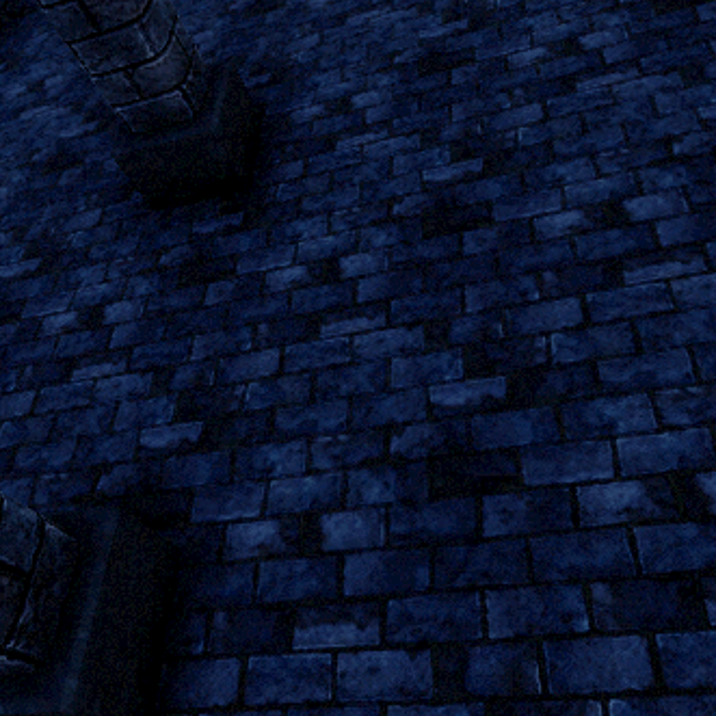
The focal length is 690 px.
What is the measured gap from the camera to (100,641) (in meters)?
2.50

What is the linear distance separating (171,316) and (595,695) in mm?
2874

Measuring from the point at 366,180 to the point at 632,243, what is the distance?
1.63 metres

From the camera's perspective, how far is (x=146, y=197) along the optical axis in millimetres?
4528

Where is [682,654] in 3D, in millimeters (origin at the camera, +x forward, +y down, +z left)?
(2238, 974, -1071)

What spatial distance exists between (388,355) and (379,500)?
744mm

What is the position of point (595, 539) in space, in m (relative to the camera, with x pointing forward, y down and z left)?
(2.53, 0.67, -0.89)

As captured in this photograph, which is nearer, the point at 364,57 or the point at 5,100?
the point at 364,57

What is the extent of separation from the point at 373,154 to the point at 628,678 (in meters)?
3.16

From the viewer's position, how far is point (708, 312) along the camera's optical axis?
2908mm

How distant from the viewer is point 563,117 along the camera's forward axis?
3.90 metres

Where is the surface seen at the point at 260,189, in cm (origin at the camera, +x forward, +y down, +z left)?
(443, -107, 61)

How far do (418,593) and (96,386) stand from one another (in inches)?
86.9

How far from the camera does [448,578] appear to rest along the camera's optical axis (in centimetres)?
263

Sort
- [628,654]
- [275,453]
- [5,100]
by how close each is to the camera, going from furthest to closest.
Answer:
[5,100]
[275,453]
[628,654]

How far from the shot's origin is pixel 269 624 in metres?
2.77

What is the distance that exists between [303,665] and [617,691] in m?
1.13

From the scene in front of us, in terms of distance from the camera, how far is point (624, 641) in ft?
7.60

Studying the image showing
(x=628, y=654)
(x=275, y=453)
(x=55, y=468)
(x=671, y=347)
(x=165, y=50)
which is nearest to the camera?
(x=628, y=654)

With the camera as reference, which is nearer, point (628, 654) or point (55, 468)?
point (628, 654)

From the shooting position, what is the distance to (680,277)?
120 inches

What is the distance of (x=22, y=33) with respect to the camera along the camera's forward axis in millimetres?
7245

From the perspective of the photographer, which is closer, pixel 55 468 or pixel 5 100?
pixel 55 468
